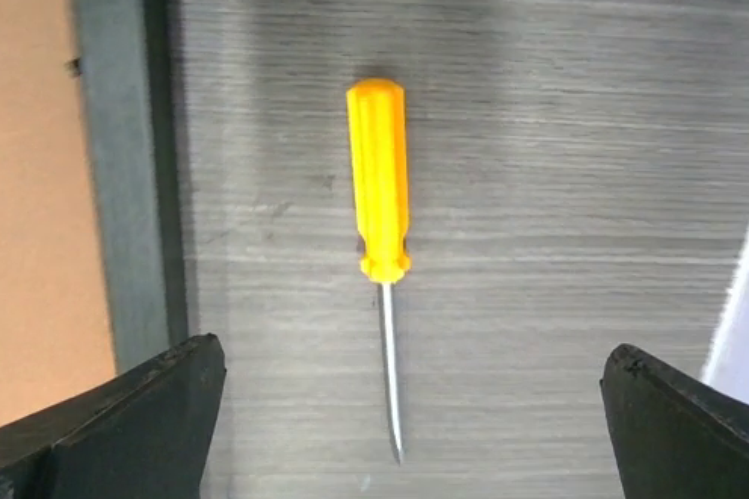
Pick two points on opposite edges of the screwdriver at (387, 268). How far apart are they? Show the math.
Actual span ≈ 1.7 cm
Edge pixels: (362, 270), (410, 268)
Apparent span = √((410 − 362)² + (270 − 268)²) = 48 px
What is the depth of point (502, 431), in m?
0.28
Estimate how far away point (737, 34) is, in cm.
21.3
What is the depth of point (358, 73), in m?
0.21
